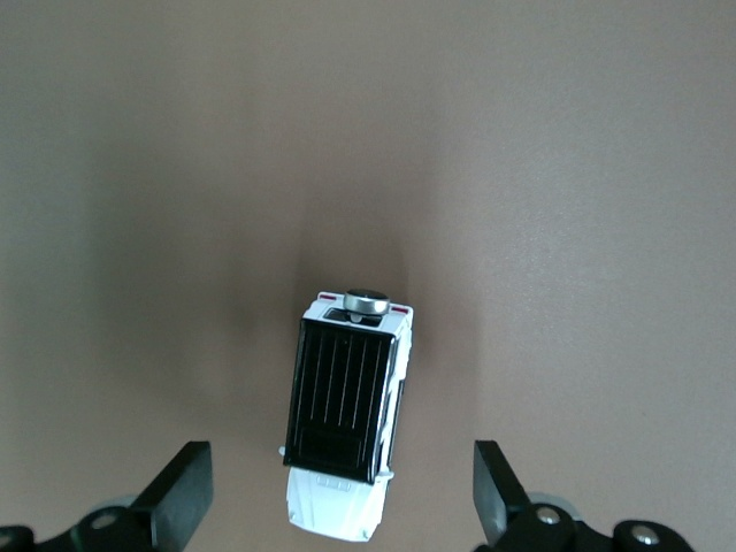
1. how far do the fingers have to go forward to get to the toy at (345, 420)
It's 3.2 cm.
